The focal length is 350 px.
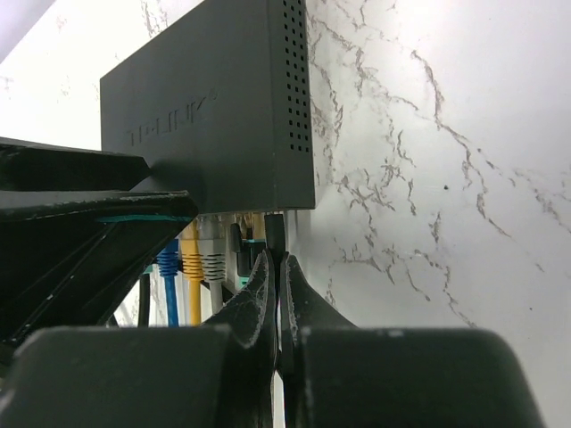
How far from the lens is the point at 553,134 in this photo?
0.10 m

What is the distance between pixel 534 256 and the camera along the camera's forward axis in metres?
0.10

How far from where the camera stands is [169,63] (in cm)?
17.9

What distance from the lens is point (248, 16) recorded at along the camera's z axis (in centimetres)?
14.2

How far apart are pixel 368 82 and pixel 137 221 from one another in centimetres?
10.6

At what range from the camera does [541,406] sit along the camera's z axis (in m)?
0.10

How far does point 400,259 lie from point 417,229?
0.01m

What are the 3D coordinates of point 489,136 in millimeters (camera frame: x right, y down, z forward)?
(64, -24, 108)

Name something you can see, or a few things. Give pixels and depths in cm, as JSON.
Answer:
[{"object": "thin black plug", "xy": [275, 234], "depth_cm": 14.7}, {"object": "switch", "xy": [214, 116], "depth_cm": 15.6}]

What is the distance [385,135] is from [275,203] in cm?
4.9

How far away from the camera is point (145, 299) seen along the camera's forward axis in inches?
9.03

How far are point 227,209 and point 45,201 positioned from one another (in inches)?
2.61

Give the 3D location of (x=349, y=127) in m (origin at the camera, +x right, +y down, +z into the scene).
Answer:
(0.026, -0.035, 0.140)

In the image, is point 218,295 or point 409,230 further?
point 218,295

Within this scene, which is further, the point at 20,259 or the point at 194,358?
the point at 20,259

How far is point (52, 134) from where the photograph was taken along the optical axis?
0.38 m

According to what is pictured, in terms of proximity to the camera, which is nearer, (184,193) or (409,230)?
(409,230)

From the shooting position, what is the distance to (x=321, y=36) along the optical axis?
0.489 ft
